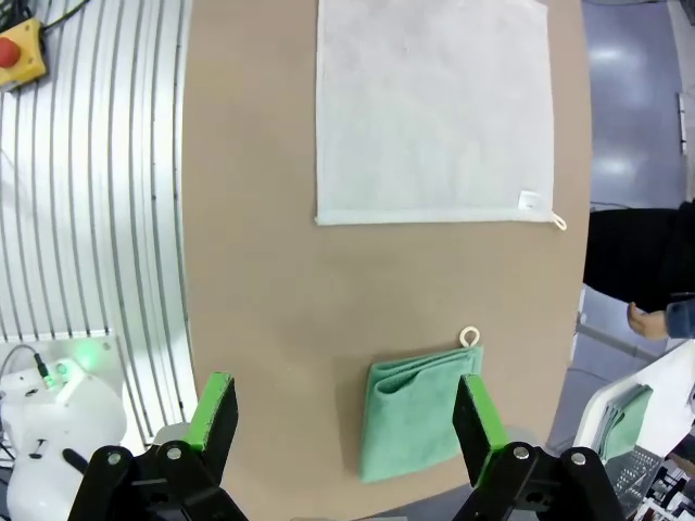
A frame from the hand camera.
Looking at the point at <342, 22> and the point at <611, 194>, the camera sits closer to the point at <342, 22>.
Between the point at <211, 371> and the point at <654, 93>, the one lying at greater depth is the point at <654, 93>.
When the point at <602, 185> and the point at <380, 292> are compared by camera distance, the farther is the point at <602, 185>.
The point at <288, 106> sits 37.3 cm from the camera.
